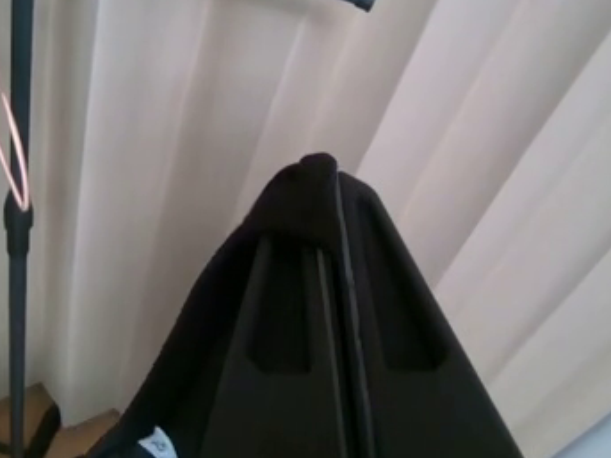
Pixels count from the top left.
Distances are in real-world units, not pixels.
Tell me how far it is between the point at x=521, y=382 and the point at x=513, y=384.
1.3 cm

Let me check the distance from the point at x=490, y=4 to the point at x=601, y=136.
22.8 cm

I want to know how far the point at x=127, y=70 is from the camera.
77.8 cm

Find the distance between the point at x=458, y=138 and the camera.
78.3 cm

